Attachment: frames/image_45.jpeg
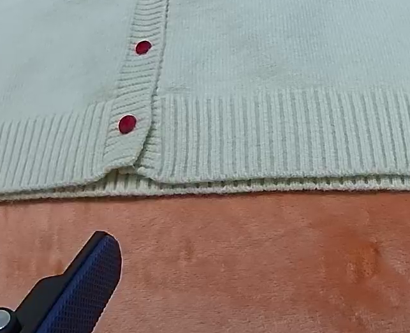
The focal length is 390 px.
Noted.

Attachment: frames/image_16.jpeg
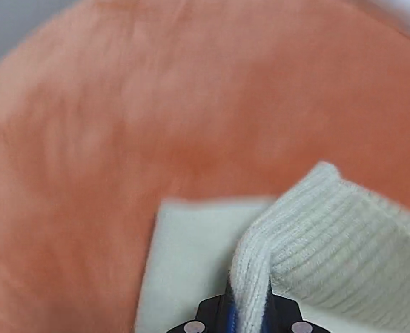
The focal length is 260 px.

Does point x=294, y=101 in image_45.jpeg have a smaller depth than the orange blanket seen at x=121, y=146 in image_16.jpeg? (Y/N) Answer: N
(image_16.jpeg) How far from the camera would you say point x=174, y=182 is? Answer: approx. 15.9 cm
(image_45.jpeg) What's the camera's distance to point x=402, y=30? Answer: approx. 24.5 cm
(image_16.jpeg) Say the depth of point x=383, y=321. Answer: approx. 11.2 cm
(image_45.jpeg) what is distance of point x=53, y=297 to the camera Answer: approx. 8.5 cm
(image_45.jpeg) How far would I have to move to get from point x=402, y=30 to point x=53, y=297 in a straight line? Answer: approx. 27.1 cm
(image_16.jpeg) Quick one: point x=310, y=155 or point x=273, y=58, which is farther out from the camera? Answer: point x=273, y=58
